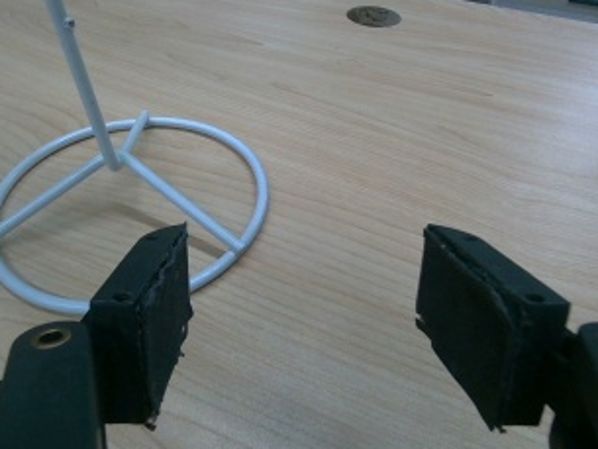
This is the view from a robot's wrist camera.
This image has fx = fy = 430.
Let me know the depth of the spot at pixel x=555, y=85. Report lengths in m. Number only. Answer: 0.317
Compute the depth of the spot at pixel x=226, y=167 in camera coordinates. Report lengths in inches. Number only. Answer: 9.1
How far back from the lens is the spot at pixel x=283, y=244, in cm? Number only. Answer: 19.6
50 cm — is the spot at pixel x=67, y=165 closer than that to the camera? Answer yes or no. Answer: yes
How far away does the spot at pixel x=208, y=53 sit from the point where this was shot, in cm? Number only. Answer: 32.2
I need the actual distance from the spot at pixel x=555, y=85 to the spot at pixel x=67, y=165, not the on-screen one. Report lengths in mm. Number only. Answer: 329
